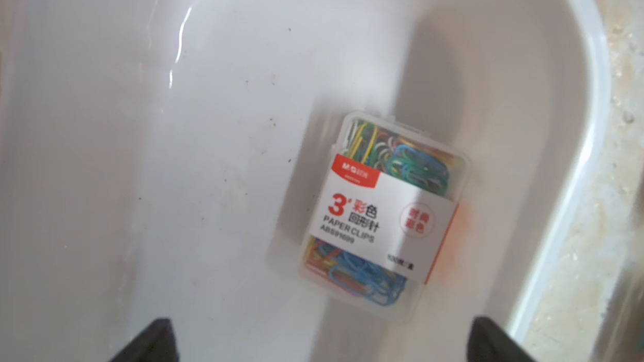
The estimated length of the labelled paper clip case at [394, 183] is 7 centimetres.
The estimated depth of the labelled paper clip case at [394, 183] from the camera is 13 centimetres.
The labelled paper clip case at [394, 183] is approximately 5 centimetres in width.
